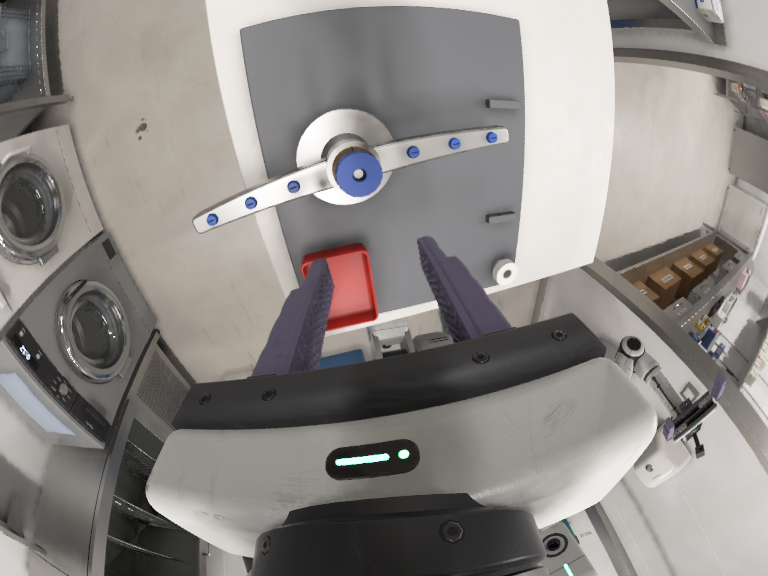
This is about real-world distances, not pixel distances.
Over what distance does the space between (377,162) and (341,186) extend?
3.6cm

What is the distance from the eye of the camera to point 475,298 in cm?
11.6

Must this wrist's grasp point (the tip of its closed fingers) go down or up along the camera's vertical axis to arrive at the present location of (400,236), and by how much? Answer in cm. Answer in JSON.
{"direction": "up", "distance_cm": 5.4}

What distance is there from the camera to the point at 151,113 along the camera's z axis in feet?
2.632

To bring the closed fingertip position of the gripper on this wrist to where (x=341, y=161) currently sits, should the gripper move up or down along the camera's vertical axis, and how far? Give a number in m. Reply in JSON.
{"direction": "up", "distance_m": 0.084}

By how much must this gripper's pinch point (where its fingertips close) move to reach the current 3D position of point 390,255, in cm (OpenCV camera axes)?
(1.6, -2.8, 20.7)

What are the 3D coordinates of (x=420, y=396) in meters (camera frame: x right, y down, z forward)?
(0.009, 0.025, 0.064)

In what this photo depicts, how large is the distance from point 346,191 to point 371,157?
0.035 metres

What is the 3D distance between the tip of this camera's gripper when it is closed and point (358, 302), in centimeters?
24.1

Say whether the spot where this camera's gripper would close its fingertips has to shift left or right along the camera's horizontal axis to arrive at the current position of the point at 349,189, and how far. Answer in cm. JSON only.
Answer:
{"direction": "left", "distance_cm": 2.2}

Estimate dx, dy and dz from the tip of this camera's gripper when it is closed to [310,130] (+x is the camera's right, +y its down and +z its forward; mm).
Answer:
(-76, -159, 80)

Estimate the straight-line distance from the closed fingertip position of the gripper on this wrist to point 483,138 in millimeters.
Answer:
188

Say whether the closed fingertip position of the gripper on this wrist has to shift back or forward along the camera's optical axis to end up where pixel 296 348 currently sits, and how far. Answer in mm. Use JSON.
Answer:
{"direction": "back", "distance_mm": 95}

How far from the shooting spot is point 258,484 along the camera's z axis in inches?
1.87

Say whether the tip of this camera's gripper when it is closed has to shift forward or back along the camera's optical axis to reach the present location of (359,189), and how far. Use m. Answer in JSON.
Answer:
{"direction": "forward", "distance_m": 0.026}

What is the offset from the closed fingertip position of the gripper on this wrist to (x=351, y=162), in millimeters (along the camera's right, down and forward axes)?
(-19, -83, 12)

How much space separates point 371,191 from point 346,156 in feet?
0.120

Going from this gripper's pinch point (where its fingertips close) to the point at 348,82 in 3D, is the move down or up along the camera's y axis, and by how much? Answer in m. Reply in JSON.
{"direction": "up", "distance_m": 0.217}

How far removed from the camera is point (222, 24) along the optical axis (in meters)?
0.202

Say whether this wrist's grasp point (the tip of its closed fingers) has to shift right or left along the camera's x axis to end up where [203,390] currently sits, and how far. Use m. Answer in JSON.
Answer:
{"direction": "left", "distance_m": 0.052}
